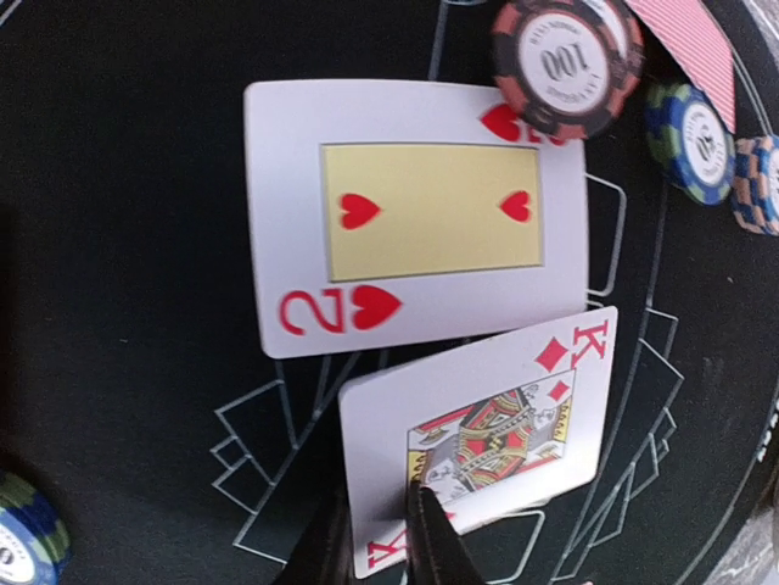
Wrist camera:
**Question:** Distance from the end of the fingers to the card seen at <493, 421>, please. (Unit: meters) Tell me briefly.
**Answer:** Distance is 0.036 metres.

